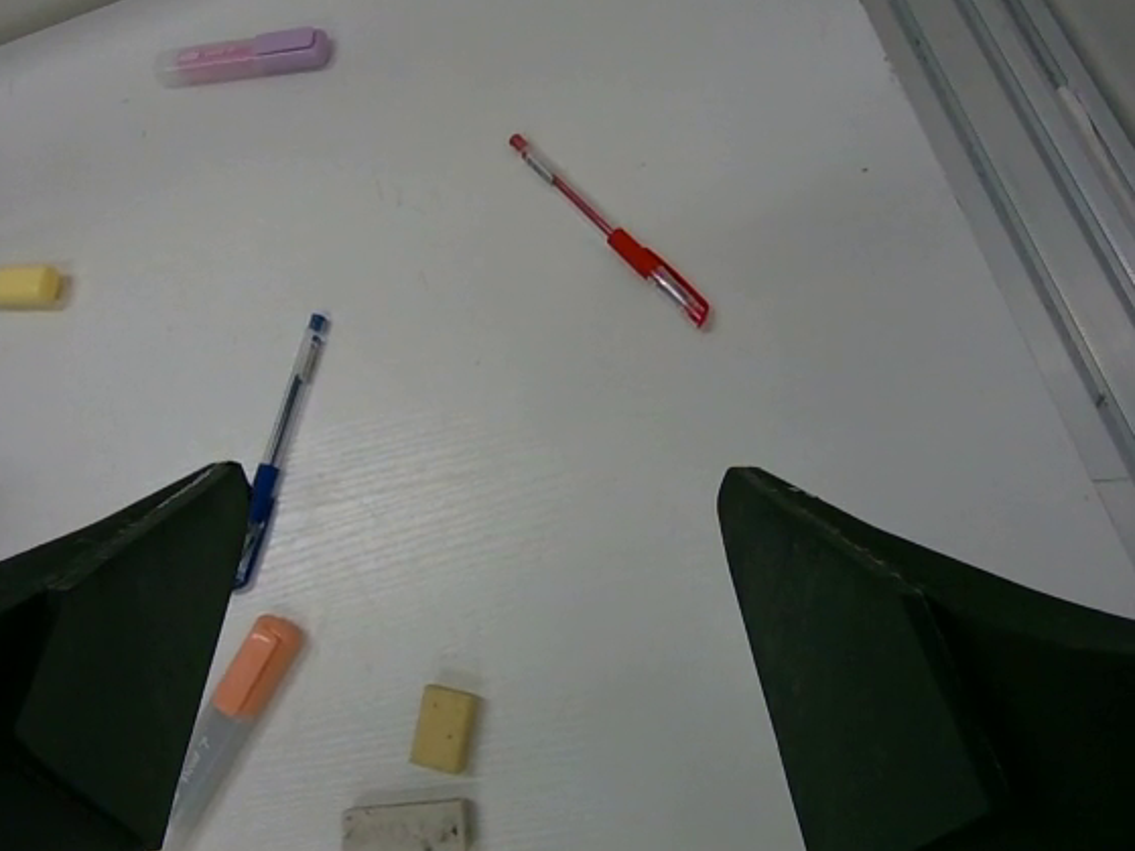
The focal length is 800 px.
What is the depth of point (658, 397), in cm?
37.4
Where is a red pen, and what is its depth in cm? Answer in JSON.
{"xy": [640, 256], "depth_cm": 39.2}
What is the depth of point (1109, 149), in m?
0.379
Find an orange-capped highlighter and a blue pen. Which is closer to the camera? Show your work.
Orange-capped highlighter: at (266, 657), depth ≈ 36.3 cm
Blue pen: at (315, 334), depth ≈ 42.8 cm
Comparison: 36.3 < 42.8
Closer: orange-capped highlighter
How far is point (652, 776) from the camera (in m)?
0.323
